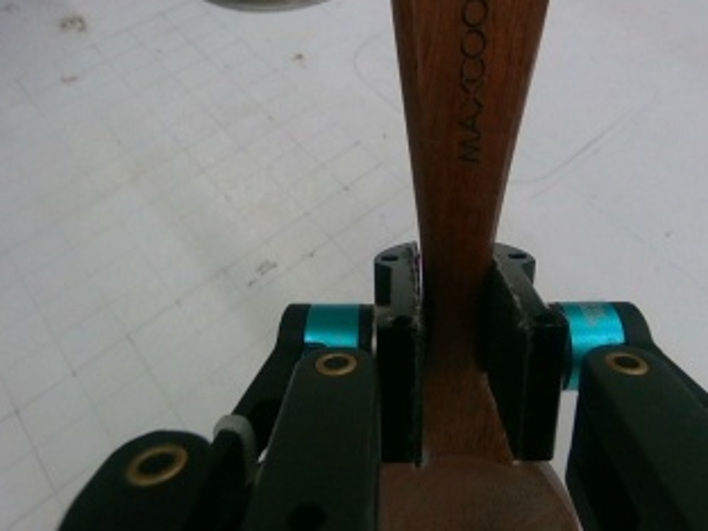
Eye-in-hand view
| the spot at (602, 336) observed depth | 8 cm |
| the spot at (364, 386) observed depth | 6 cm |
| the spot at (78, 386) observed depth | 21 cm |
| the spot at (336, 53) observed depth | 30 cm |
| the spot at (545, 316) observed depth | 7 cm |
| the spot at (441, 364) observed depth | 10 cm |
